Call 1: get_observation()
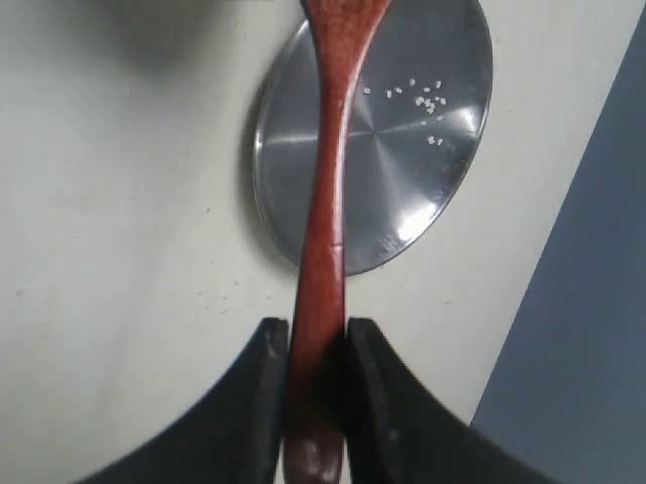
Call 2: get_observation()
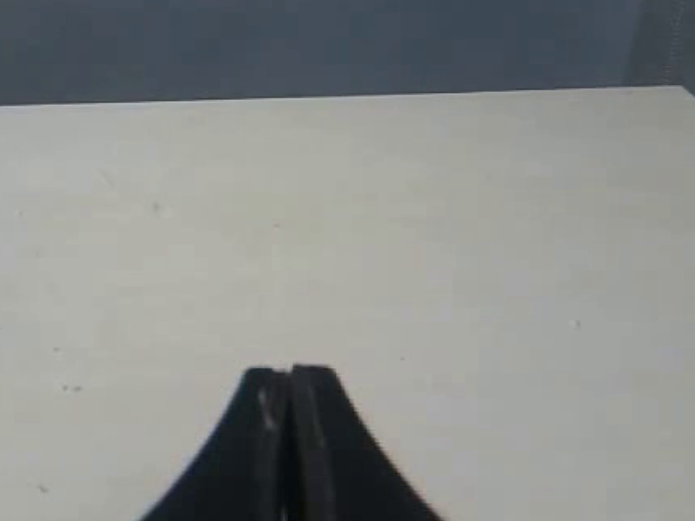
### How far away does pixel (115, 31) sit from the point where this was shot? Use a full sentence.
The depth at pixel (115, 31) is 82.3 cm.

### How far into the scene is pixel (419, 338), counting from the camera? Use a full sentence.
Pixel (419, 338) is at a depth of 42.3 cm.

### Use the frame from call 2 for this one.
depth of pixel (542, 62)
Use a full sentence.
The depth at pixel (542, 62) is 92.0 cm.

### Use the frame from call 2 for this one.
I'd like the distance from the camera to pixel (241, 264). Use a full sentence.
Looking through the camera, pixel (241, 264) is about 47.4 cm away.

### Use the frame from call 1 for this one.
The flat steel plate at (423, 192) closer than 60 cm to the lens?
Yep

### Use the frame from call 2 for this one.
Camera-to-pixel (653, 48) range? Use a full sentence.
In camera coordinates, pixel (653, 48) has a depth of 92.8 cm.

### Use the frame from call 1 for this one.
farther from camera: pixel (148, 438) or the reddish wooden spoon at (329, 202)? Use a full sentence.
When pixel (148, 438) and the reddish wooden spoon at (329, 202) are compared by camera distance, the farther is pixel (148, 438).

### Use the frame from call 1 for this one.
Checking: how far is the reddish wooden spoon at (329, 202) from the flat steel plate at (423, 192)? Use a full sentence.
The distance from the reddish wooden spoon at (329, 202) to the flat steel plate at (423, 192) is 27.1 cm.

